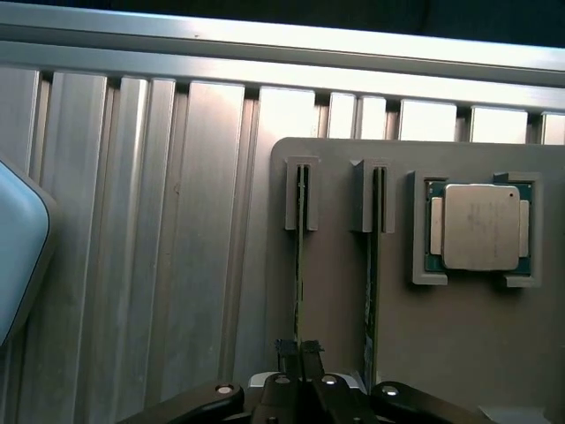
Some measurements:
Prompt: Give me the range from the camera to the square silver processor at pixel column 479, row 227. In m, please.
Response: 0.172 meters

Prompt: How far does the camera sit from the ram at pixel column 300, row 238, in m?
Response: 0.164 meters

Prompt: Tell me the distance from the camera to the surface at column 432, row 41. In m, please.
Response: 0.196 meters

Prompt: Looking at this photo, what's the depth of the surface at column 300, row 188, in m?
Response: 0.165 meters

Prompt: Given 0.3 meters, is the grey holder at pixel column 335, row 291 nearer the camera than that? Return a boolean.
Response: True

